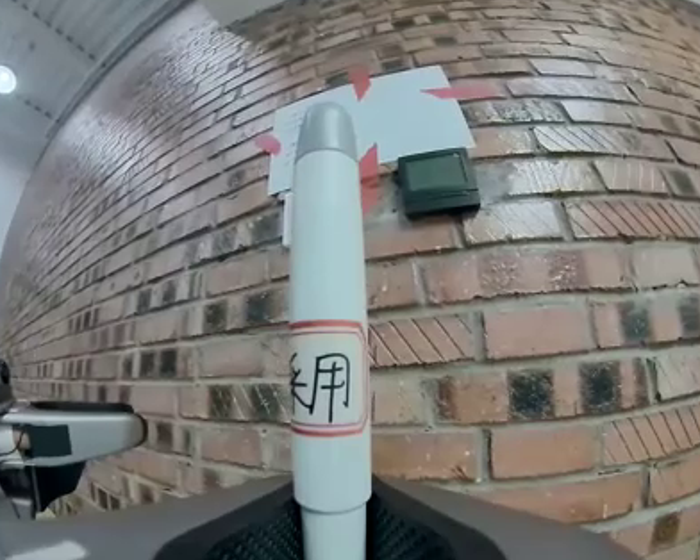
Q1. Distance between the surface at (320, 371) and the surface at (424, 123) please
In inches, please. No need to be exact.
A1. I'd say 16 inches.

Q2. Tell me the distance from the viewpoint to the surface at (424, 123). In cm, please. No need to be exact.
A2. Its depth is about 37 centimeters.

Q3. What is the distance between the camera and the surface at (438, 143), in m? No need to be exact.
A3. Roughly 0.35 meters from the viewpoint.

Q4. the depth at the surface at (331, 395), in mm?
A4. The surface at (331, 395) sits about 74 millimeters away.

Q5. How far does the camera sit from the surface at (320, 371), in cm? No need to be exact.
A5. It's 8 centimeters away.

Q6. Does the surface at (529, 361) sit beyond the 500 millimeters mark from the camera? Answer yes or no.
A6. no

